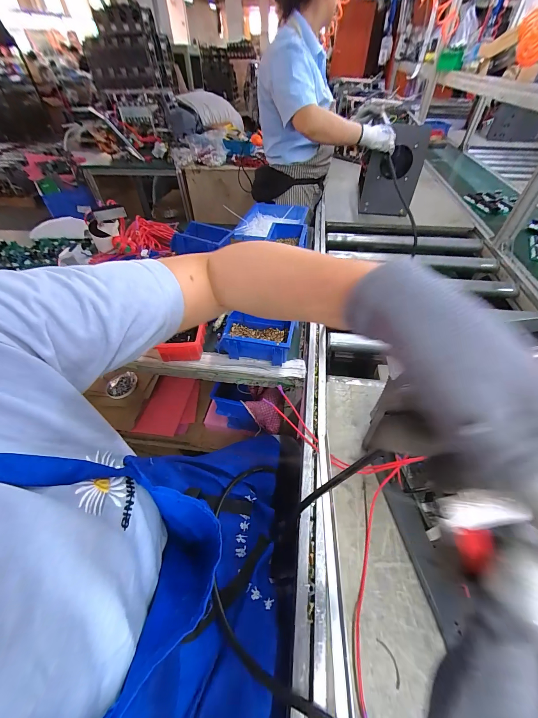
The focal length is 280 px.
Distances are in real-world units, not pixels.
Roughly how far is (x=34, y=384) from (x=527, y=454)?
0.274m

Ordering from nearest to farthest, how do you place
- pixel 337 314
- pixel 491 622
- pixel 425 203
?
pixel 491 622, pixel 337 314, pixel 425 203

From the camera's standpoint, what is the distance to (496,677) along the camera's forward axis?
11.5cm

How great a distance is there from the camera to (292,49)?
2.893 feet

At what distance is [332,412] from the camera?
0.565 metres

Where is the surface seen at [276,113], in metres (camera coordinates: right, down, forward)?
(0.028, -0.897, 1.027)

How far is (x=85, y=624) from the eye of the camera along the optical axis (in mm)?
166

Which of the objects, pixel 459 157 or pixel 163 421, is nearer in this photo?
pixel 163 421

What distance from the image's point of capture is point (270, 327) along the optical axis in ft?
2.107

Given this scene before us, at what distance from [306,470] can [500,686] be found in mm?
377

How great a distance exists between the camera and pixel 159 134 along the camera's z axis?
6.610 ft

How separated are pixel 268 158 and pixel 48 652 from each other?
142.9 centimetres

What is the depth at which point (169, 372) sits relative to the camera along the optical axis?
0.629 m

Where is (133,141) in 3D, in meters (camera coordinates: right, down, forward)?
(-0.877, -1.410, 1.817)

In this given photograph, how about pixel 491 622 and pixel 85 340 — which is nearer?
pixel 491 622

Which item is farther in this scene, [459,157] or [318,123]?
[459,157]

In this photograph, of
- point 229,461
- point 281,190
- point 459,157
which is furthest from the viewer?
point 459,157

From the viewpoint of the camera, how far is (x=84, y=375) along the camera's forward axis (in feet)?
0.775

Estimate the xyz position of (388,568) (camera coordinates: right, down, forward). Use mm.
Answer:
(167, 293, 393)

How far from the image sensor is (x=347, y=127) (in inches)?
36.04

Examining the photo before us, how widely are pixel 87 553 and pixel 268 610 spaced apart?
36.2 centimetres

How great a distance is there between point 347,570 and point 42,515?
390 millimetres

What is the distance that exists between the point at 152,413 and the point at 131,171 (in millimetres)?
1751
